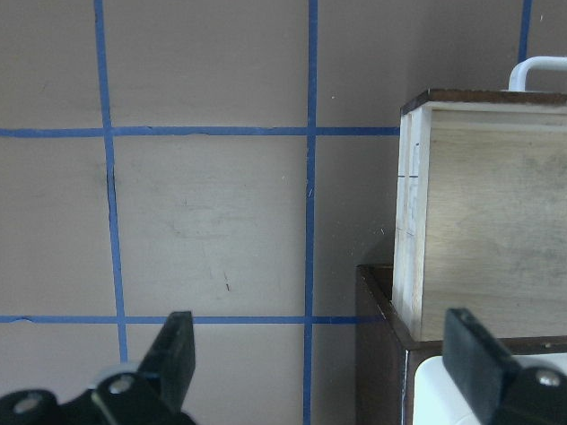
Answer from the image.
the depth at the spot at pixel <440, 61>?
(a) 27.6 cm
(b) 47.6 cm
b

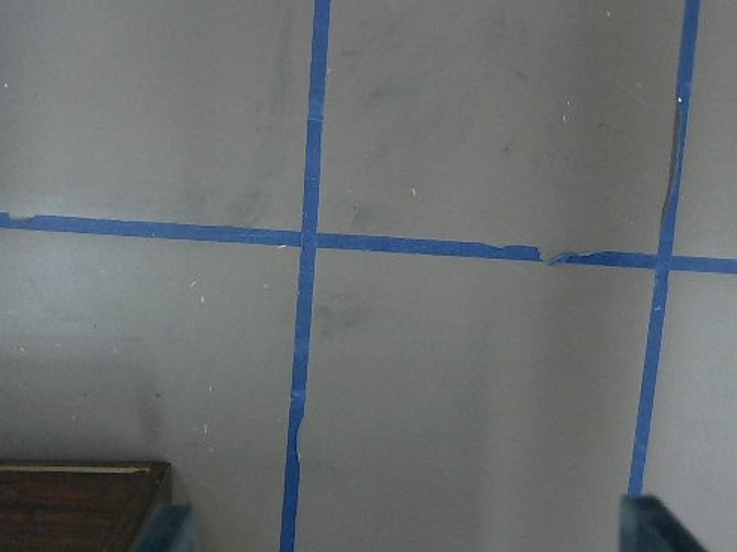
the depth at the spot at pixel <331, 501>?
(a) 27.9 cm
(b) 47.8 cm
b

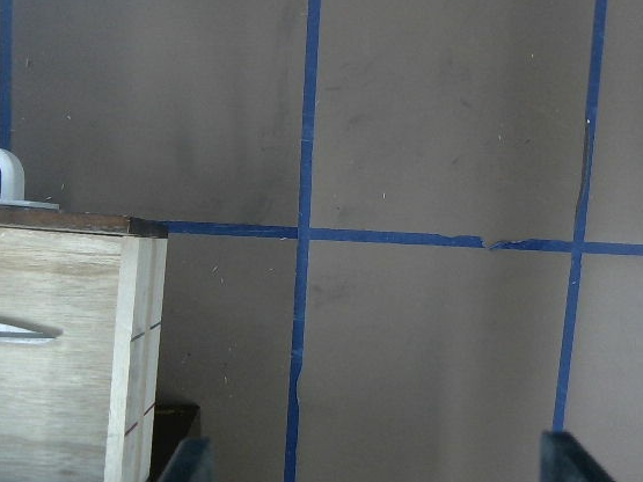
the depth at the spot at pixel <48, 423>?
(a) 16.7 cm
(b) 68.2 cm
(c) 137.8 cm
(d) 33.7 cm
d

